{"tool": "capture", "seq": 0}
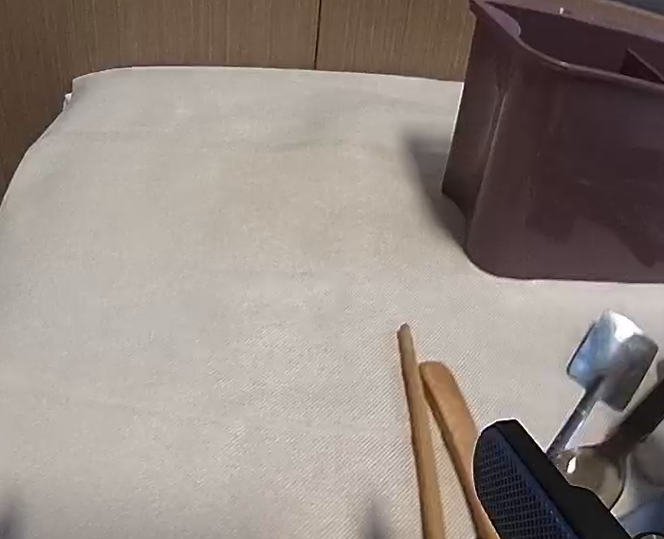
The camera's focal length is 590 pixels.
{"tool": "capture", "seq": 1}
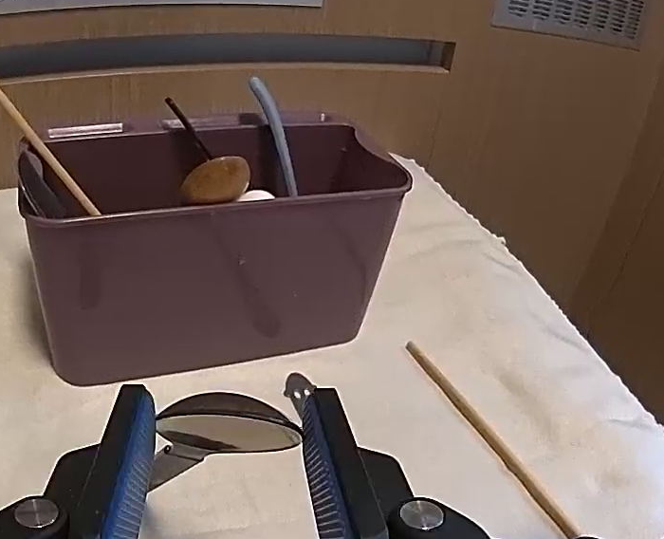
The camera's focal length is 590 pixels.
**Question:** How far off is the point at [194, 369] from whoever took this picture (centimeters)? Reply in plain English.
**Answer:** Its depth is about 29.9 centimetres.

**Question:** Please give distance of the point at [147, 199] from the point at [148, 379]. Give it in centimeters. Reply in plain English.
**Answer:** Estimated: 9.7 centimetres.

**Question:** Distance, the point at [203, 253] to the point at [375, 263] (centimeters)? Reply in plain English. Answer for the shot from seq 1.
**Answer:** approx 9.8 centimetres

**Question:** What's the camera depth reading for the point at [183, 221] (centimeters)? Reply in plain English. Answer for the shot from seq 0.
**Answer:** Estimated at 26.2 centimetres.

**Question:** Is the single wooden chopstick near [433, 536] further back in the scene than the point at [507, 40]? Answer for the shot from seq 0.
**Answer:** no

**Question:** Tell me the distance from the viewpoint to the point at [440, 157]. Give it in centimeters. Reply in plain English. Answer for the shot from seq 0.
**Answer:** Maybe 33.0 centimetres.

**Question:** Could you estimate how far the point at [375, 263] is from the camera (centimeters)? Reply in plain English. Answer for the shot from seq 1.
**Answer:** About 30.9 centimetres.

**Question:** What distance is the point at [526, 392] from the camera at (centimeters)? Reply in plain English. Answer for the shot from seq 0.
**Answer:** About 21.7 centimetres from the camera.

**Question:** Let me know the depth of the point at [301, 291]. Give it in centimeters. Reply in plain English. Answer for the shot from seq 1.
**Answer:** Around 29.6 centimetres.

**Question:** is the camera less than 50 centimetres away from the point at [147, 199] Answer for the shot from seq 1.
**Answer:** yes

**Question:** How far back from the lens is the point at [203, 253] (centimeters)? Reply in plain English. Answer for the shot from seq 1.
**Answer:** Looks like 25.3 centimetres.

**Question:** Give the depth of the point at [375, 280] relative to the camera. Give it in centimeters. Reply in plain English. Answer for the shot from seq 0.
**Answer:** The point at [375, 280] sits about 25.1 centimetres away.

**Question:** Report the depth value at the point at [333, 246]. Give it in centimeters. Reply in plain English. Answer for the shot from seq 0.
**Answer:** 26.3 centimetres or so.

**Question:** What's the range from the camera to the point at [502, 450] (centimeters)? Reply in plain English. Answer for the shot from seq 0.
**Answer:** Somewhere near 10.5 centimetres.

